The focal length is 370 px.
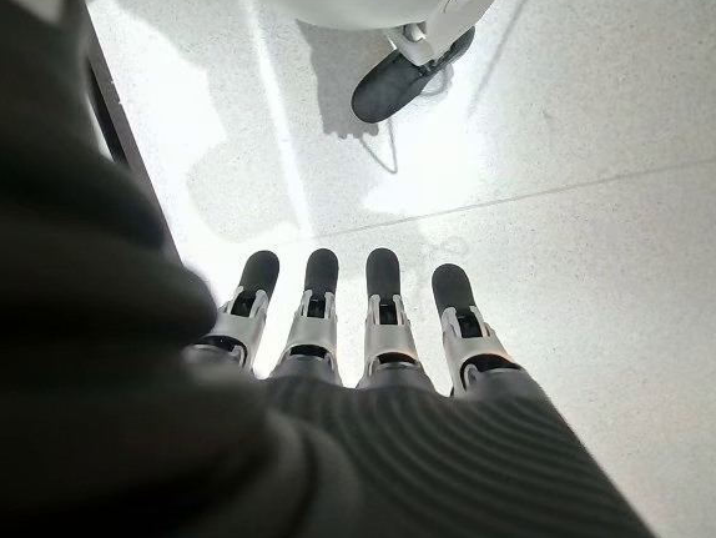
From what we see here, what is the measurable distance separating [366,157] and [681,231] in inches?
17.73

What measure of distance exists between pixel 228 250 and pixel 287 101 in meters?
0.262

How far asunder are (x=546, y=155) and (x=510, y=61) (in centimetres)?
13.4

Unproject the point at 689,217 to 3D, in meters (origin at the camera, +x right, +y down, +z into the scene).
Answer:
(0.451, -0.070, 0.542)

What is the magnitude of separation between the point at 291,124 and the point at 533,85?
1.094 feet

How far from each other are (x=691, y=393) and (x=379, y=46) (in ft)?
2.366

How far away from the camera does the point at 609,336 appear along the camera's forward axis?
619mm

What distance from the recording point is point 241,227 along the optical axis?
61.3 centimetres

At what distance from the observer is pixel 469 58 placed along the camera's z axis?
50.3 centimetres

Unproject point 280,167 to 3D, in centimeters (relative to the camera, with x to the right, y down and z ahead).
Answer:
(-12.3, -15.9, 57.3)

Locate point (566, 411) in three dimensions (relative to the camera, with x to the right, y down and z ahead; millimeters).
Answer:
(358, 246, 676)

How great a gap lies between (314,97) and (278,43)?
87mm

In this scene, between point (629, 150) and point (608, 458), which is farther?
point (608, 458)

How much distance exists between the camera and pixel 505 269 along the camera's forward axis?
0.601m

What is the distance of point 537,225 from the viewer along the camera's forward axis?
57.3 cm

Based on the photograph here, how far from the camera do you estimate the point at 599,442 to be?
2.265 ft

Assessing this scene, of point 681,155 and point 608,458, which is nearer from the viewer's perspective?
point 681,155

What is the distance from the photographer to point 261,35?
510 millimetres

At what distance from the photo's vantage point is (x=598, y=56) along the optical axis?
0.490m

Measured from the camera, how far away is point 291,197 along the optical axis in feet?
1.933
